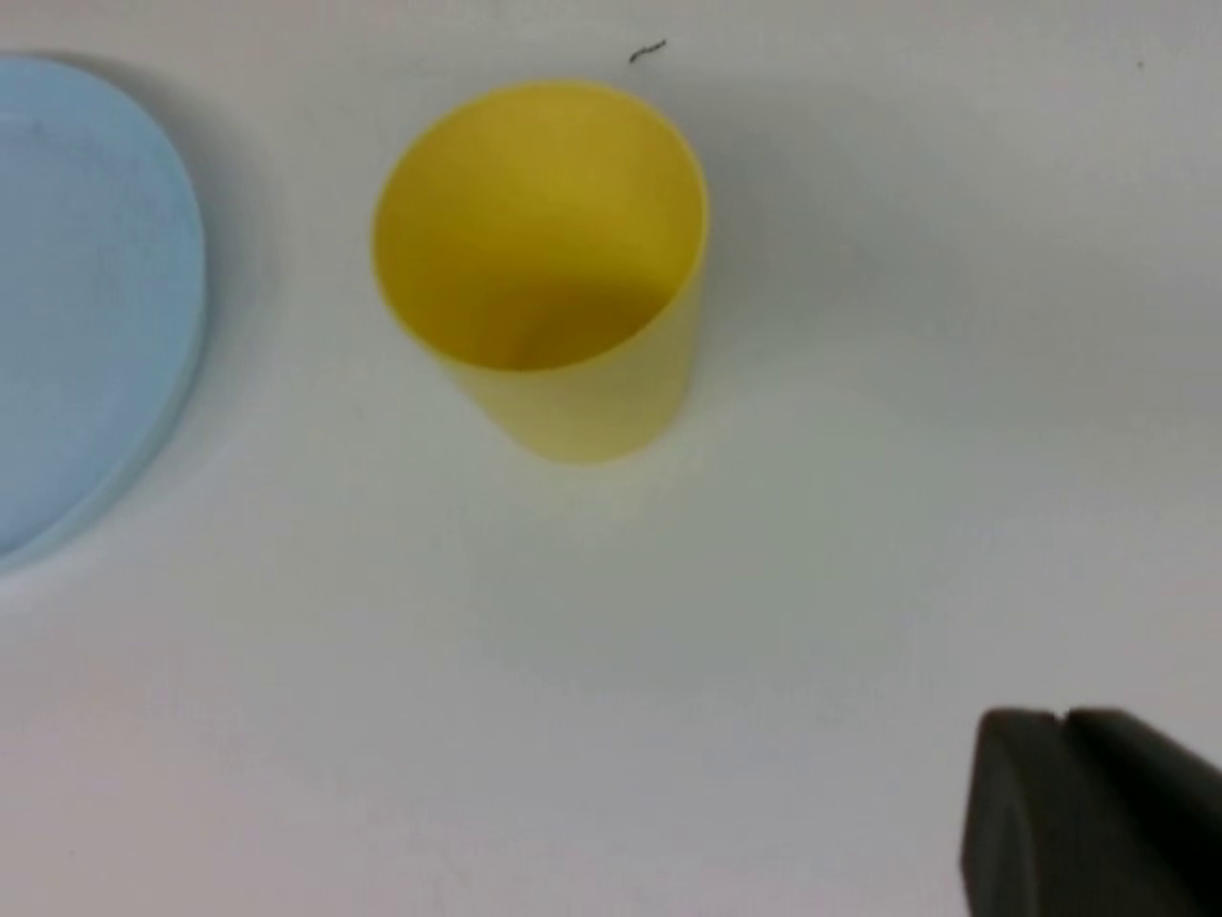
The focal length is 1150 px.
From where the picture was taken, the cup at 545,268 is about 33.0 cm away.
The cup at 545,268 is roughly 7.5 cm across.
